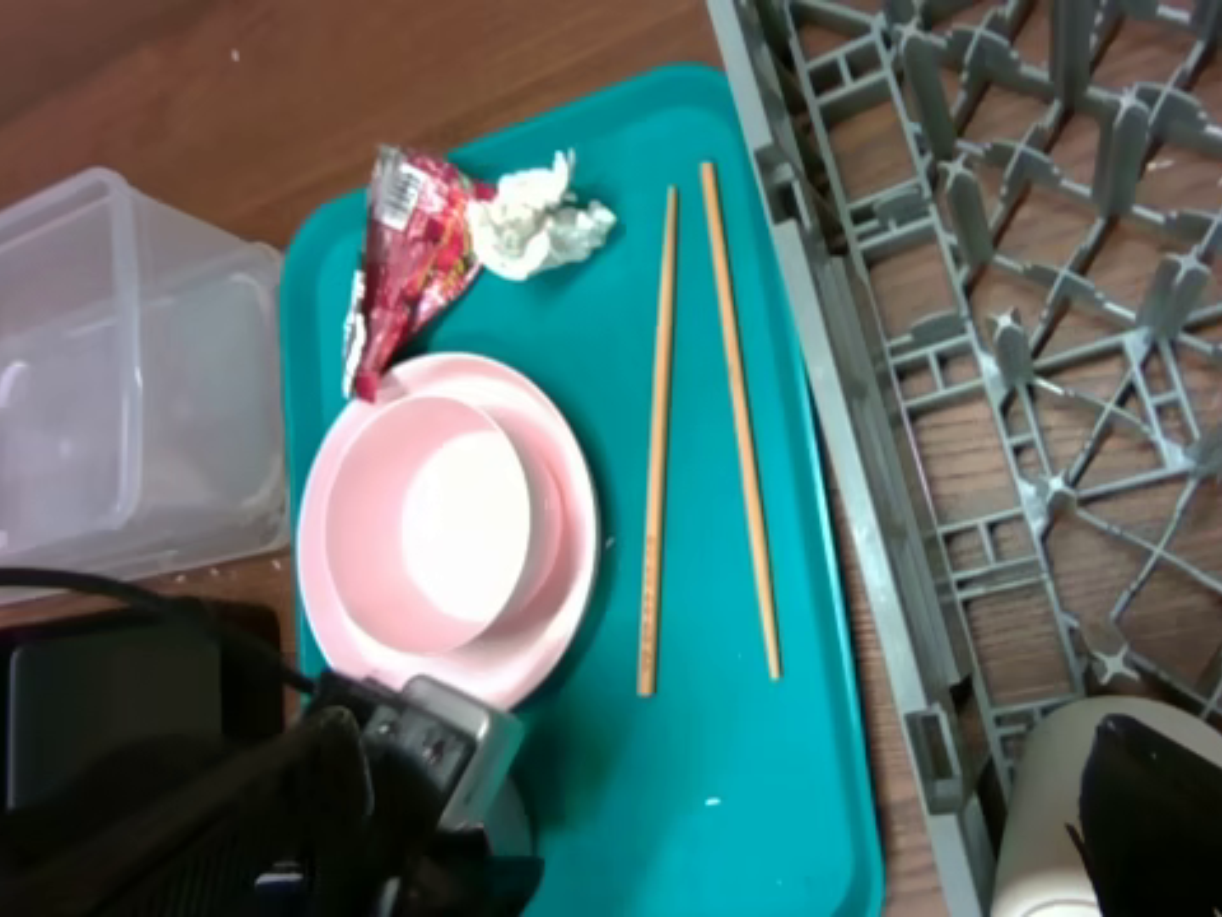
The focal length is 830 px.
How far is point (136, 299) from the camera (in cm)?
39.7
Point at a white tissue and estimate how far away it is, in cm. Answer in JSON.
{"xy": [538, 233], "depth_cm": 38.6}
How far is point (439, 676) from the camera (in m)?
0.399
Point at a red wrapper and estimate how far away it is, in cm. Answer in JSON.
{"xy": [418, 266], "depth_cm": 43.4}
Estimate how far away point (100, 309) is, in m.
0.550
